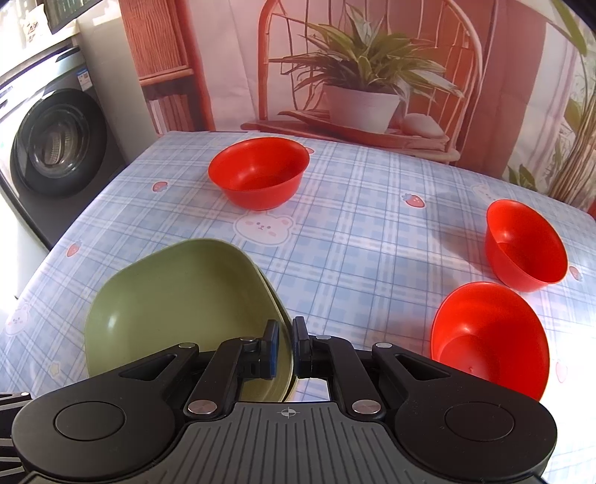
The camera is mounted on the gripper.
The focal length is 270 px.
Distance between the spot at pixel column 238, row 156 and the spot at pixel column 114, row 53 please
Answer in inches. 43.7
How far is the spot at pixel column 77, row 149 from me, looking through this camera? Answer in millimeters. 969
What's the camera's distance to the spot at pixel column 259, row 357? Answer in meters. 0.094
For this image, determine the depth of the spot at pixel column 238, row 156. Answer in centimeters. 33.7
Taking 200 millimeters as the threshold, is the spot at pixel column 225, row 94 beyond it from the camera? yes
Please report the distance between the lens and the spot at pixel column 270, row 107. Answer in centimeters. 51.6
